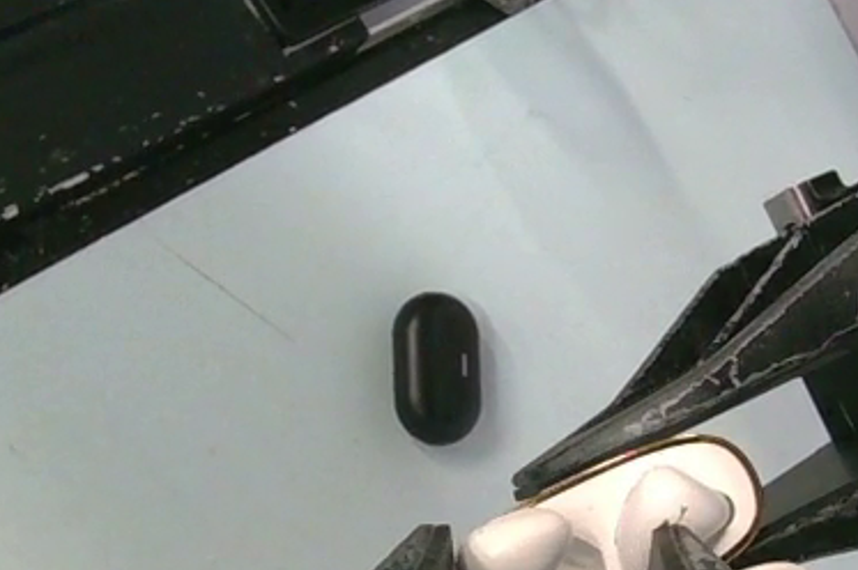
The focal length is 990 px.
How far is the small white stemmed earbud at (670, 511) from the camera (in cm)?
15.6
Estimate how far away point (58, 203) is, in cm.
38.2
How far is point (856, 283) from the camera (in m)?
0.166
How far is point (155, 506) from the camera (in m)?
0.384
